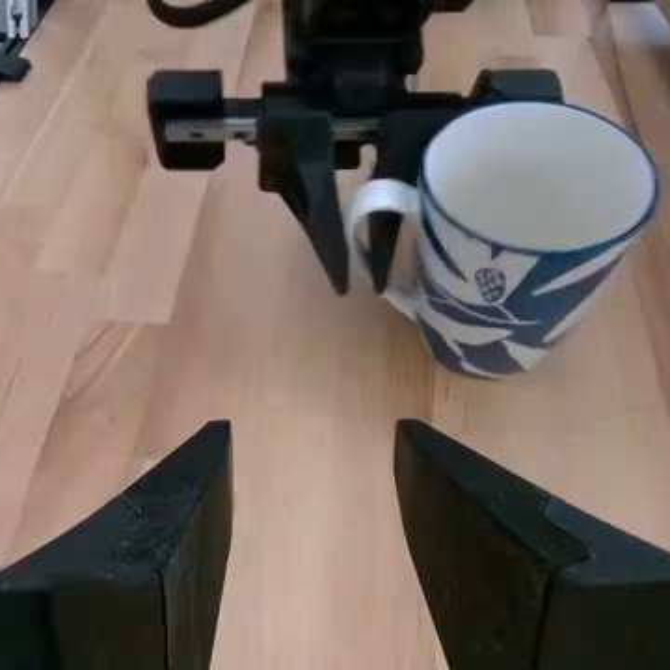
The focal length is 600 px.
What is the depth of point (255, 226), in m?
0.375
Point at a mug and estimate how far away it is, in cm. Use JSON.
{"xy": [531, 201], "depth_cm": 25.3}
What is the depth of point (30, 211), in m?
0.396
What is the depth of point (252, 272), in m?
0.353
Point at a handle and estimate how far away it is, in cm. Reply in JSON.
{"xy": [386, 196], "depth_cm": 25.0}
